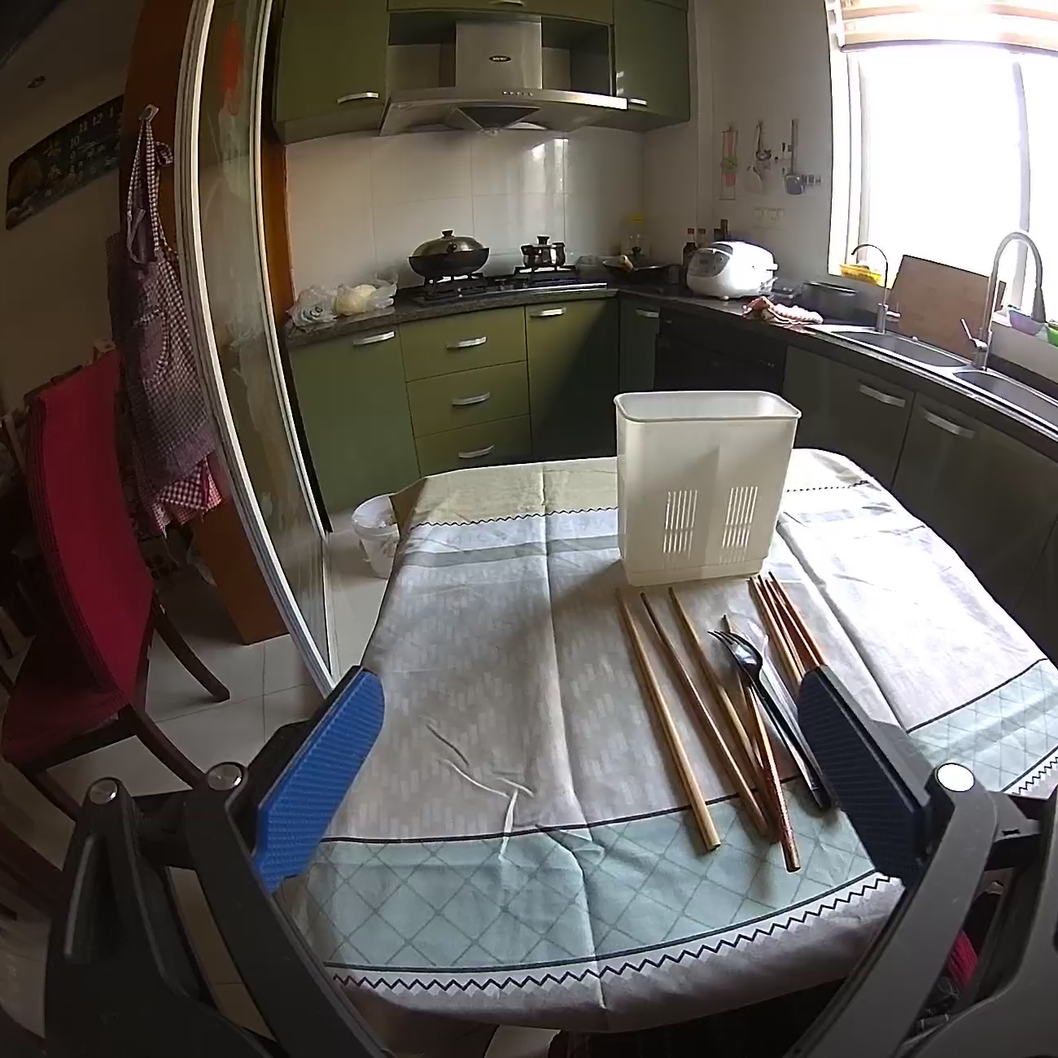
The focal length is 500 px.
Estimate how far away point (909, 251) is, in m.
1.289
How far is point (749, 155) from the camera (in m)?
1.584
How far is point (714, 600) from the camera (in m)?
0.428
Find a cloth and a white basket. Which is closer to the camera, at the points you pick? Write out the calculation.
Cloth: pixel (509, 861), depth ≈ 23.8 cm
White basket: pixel (699, 461), depth ≈ 37.6 cm
Comparison: 23.8 < 37.6
Closer to the camera: cloth
